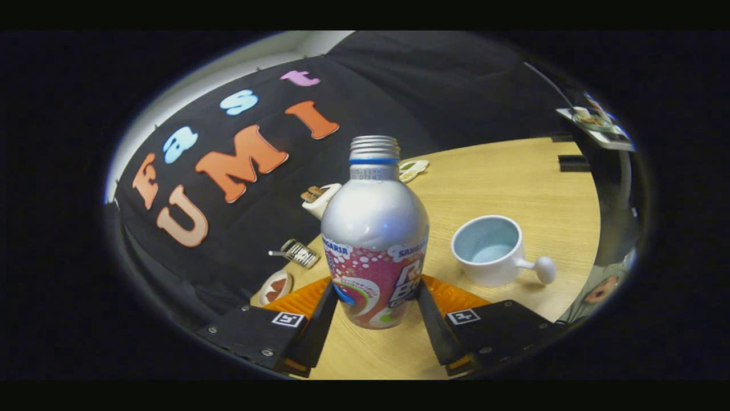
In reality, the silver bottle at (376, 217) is 5.7 centimetres wide.
